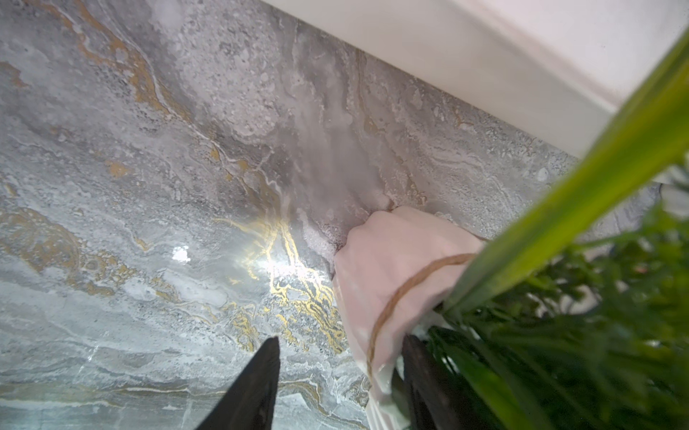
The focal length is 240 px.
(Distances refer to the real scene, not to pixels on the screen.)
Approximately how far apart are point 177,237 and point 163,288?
0.106ft

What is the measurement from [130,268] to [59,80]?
0.091m

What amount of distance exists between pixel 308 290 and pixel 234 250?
56 mm

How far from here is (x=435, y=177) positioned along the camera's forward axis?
0.551 feet

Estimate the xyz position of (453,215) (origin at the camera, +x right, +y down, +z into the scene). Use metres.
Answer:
(0.083, 0.003, 0.181)

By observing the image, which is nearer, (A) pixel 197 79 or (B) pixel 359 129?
(A) pixel 197 79

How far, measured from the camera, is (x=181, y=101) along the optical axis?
4.78 inches

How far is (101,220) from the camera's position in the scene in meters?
0.127

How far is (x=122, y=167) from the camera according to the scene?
0.123 m

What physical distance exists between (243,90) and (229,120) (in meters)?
0.016

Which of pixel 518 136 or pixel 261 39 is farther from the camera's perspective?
pixel 518 136

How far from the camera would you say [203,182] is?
0.439ft

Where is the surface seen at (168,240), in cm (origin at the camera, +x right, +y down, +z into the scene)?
(-9.9, 1.5, 13.7)

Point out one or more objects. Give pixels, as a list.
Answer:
- twine-tied pot (388,275)

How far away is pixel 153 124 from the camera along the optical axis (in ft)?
0.398

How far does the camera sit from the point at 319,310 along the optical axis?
17.5cm

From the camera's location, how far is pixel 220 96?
0.125 meters

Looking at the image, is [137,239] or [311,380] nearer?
[137,239]
